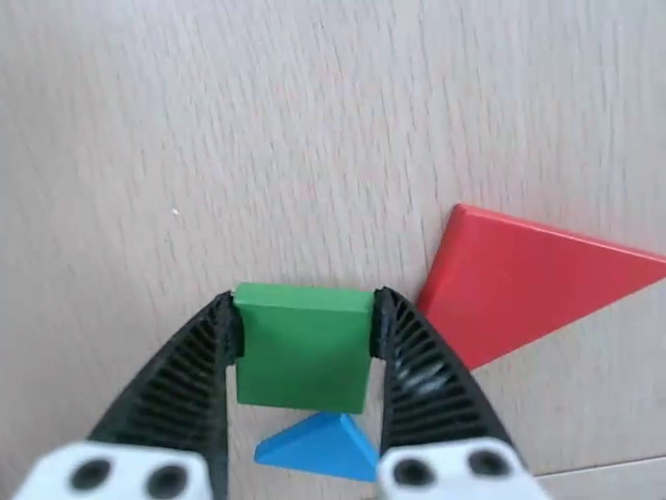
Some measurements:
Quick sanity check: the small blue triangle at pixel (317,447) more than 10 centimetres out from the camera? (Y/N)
Y
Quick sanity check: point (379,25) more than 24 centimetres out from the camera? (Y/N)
N
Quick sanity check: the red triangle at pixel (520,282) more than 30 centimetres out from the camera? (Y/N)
N
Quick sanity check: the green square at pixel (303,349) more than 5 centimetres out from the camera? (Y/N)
Y
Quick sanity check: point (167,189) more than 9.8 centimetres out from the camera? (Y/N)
Y
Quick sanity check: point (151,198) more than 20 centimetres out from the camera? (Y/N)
N
